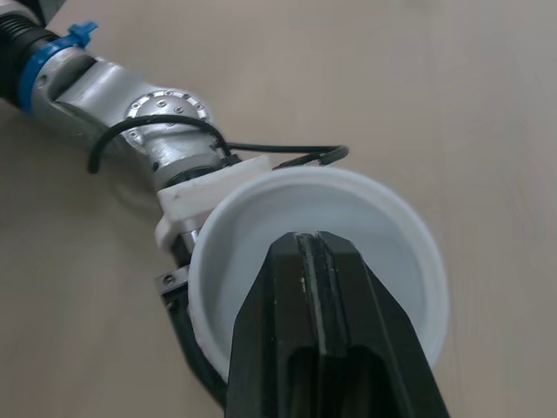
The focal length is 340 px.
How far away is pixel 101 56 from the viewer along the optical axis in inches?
12.27

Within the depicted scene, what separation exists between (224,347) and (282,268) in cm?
3.0

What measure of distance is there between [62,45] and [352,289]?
261mm

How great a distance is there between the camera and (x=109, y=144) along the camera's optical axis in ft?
0.731

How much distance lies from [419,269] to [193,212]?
0.114 metres

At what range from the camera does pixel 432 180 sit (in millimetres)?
309

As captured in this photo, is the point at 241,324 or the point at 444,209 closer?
the point at 241,324

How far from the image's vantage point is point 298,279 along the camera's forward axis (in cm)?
6.8

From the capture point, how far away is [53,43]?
22.7 centimetres

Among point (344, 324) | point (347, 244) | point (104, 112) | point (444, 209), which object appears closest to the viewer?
point (344, 324)

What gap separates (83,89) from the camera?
0.723 feet

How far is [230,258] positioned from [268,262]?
0.024 meters

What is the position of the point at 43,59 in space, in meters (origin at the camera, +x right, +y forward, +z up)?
(-0.154, 0.220, 0.098)

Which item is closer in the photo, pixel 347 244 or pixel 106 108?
pixel 347 244

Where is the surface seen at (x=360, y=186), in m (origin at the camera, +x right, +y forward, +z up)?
(0.022, 0.092, 0.006)

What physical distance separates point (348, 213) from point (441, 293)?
0.031 metres

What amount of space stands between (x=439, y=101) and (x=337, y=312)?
358 mm

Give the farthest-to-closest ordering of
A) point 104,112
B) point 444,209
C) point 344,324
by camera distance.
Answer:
point 444,209 > point 104,112 > point 344,324

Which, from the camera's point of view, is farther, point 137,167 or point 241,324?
point 137,167

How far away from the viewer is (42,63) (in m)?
0.220

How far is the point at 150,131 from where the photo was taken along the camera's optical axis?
21.3 cm

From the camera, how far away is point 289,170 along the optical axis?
3.68 inches

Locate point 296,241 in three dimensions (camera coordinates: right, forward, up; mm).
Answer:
(4, 82, -8)
